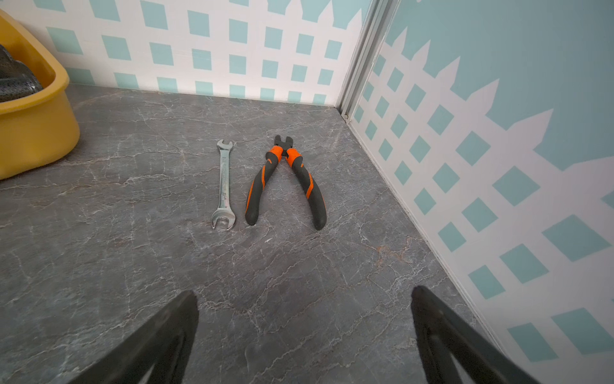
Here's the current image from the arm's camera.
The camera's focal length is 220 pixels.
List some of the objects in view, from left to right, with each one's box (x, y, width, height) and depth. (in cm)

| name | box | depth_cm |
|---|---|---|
| silver metal wrench | [211, 140, 25, 90] | 23.0 |
| orange and black pliers | [245, 135, 82, 95] | 30.2 |

